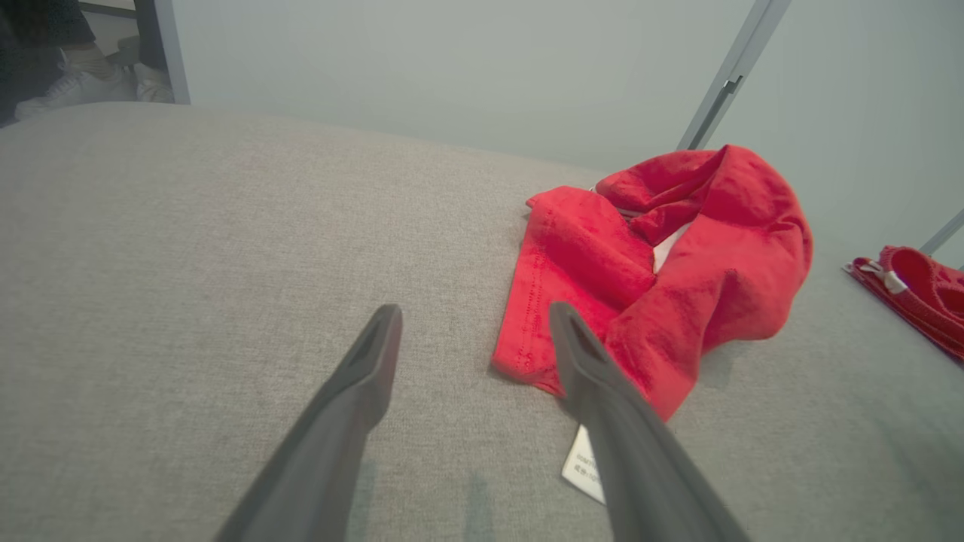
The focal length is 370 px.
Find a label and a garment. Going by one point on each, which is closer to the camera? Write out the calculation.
Label: pixel (582, 467), depth ≈ 16.4 cm
Garment: pixel (678, 264), depth ≈ 20.5 cm
Compare the depths: 16.4 < 20.5
Closer to the camera: label
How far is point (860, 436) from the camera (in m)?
0.218
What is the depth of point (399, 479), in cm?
14.5
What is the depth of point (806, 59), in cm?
66.4
